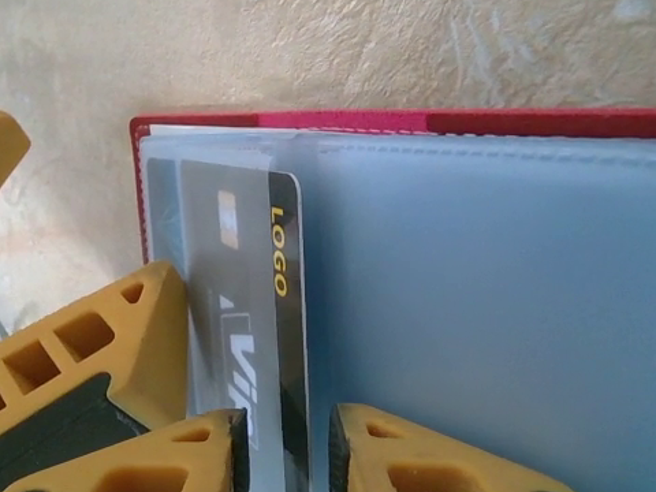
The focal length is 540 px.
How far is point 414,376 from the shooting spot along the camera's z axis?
0.278 ft

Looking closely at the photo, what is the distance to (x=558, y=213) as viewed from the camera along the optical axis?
0.065m

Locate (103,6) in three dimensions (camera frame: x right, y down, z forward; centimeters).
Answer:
(-6.7, -7.2, 15.4)

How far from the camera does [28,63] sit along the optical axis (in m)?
0.216

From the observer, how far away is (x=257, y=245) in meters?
0.102

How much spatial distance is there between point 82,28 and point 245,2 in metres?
0.090

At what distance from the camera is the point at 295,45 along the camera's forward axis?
0.100 m

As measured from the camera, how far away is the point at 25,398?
0.312ft

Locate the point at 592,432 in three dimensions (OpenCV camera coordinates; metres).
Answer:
(0.032, 0.022, 0.067)

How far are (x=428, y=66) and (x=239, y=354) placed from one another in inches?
2.74

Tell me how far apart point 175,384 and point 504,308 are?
8.0 cm

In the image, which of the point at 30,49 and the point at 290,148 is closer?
the point at 290,148

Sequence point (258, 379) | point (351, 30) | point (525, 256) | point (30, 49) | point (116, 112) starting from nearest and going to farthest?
1. point (525, 256)
2. point (351, 30)
3. point (258, 379)
4. point (116, 112)
5. point (30, 49)

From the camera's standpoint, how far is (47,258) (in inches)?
10.21

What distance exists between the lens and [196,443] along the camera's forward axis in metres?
0.075

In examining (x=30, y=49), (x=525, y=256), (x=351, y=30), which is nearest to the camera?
(x=525, y=256)

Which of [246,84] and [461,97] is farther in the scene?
[246,84]

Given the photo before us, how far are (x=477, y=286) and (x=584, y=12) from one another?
0.117ft

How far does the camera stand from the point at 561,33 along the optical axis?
67 millimetres

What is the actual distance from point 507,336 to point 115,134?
5.54 inches

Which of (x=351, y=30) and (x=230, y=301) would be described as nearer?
(x=351, y=30)

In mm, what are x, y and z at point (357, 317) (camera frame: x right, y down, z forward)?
(5, 12, 92)
